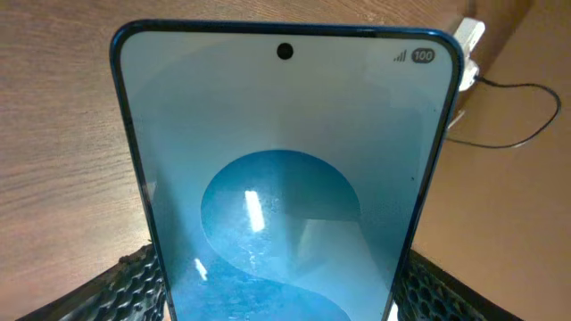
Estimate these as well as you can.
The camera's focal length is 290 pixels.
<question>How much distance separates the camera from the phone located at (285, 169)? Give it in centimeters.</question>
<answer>It's roughly 6.8 cm from the lens.</answer>
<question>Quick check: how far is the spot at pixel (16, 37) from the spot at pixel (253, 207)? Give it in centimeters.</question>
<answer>Just about 14.4 cm.</answer>
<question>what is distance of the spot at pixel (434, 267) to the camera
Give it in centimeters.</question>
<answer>About 7.6 cm.</answer>
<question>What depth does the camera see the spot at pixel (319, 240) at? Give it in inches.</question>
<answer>Estimated at 3.1 in.</answer>
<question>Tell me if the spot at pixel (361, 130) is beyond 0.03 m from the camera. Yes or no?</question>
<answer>yes</answer>
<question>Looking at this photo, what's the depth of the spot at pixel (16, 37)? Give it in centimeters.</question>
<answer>It's 13.0 cm away.</answer>
